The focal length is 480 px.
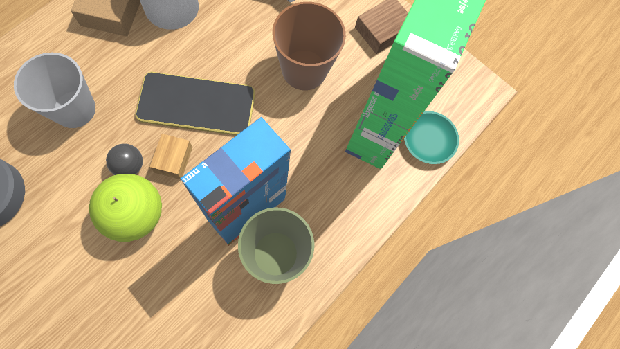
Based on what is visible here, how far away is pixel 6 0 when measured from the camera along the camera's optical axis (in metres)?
1.63

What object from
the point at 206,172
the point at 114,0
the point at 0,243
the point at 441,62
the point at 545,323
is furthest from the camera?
the point at 114,0

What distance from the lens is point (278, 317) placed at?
579 millimetres

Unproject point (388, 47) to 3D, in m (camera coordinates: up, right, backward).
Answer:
(0.185, 0.114, -0.698)

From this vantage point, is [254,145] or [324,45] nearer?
[254,145]

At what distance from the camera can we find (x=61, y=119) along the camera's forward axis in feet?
1.92

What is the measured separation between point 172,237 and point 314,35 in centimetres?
32.5

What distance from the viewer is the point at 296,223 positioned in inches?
21.60

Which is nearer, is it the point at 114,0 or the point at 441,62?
the point at 441,62

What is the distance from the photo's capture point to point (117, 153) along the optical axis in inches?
22.75

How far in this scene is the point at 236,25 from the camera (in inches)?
27.10

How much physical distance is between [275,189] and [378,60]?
279 millimetres

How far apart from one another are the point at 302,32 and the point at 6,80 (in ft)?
1.31

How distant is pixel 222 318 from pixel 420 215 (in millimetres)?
1062

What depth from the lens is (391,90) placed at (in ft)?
1.49

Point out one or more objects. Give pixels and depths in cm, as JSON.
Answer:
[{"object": "cup", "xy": [307, 43], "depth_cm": 66.7}, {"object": "ball", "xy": [124, 159], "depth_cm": 57.7}, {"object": "box", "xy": [241, 179], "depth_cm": 42.4}]

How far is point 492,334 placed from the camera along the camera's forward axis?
0.62 metres

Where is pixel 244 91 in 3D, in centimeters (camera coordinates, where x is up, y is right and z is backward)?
(11.3, -8.9, -65.1)
